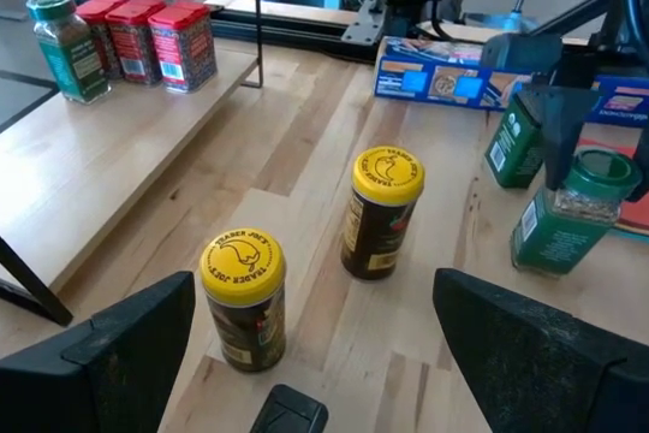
### By how much should the gripper move forward to bring its tips level with the green-lidded spice jar seen at (566, 221)? Use a full sentence.
Looking down the gripper's axis, the fingertips are behind the green-lidded spice jar seen at (566, 221) by 17.3 centimeters.

### By how much should the gripper move forward to bring its tips level with the yellow-lidded jar seen at (243, 259)? Use a full sentence.
Looking down the gripper's axis, the fingertips are behind the yellow-lidded jar seen at (243, 259) by 10.1 centimeters.

### Horizontal alignment with the green-lidded spice jar seen at (566, 221) requires moving which way, left or right? Use a full sentence.
The side of the gripper that the green-lidded spice jar seen at (566, 221) is on is the right.

### Which way must you shift to be aligned with the yellow-lidded jar seen at (243, 259): left or right? Use a full sentence.
Measured against the claw, the yellow-lidded jar seen at (243, 259) lies left.

